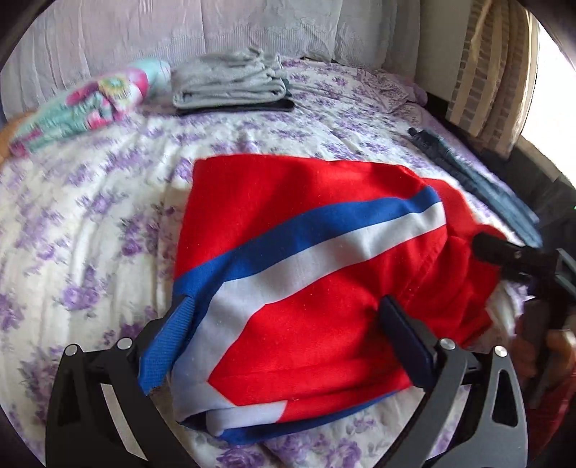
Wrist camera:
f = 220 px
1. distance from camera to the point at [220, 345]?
The point at [220, 345] sits about 8.2 centimeters away.
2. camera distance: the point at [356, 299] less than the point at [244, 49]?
Yes.
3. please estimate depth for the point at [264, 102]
Roughly 39.7 centimeters from the viewpoint.
